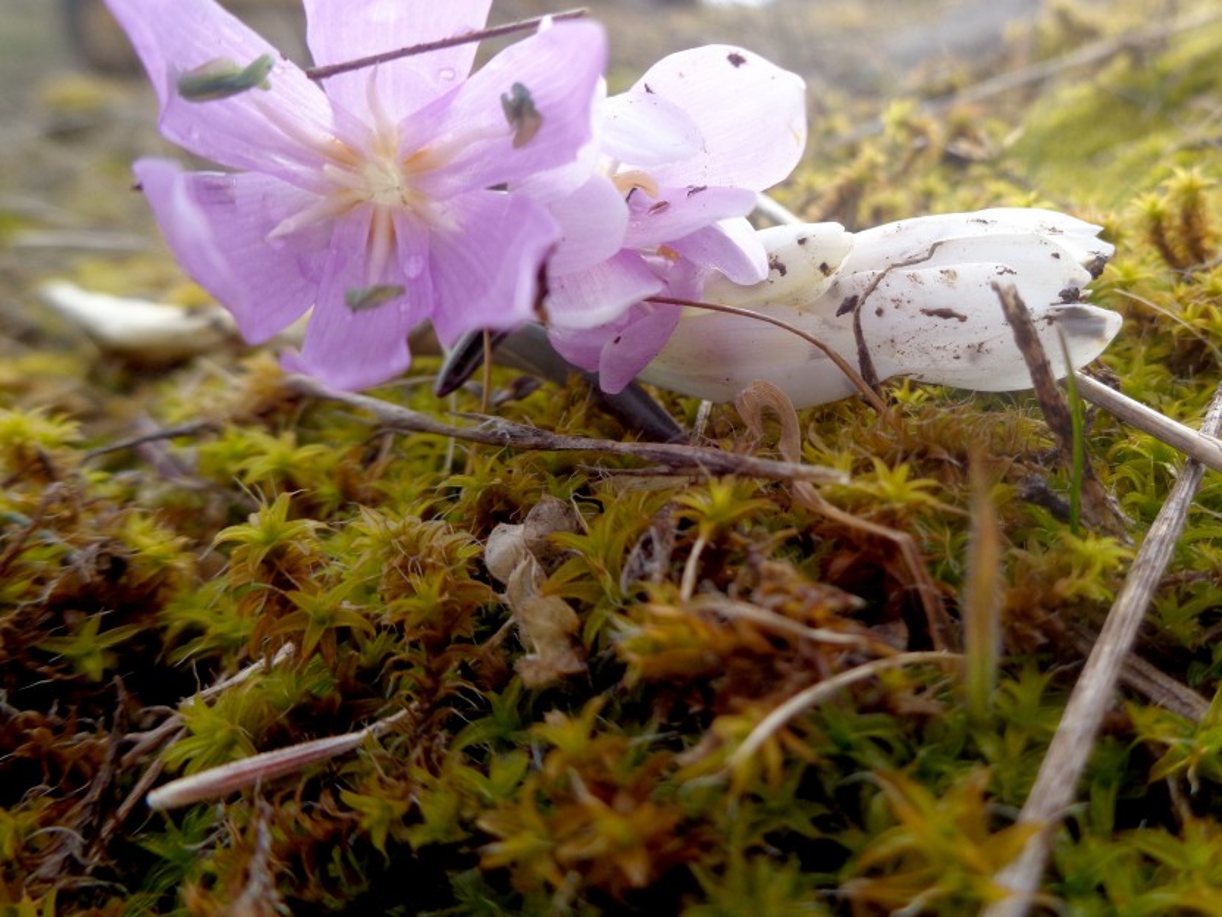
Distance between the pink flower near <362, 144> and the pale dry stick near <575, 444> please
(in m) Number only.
0.026

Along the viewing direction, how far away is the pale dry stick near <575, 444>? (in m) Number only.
0.085

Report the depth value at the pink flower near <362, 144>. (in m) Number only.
0.081

